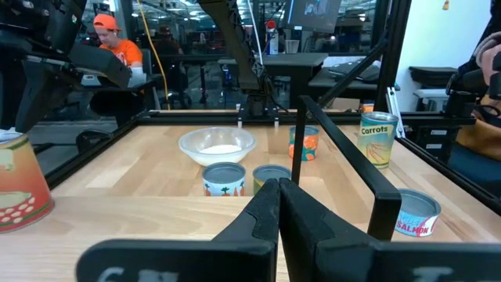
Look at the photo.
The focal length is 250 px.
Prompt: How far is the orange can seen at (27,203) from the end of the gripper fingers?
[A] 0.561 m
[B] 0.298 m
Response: B

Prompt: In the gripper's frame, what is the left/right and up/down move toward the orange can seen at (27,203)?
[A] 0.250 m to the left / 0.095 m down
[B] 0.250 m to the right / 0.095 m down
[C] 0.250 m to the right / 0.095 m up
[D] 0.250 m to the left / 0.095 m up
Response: A

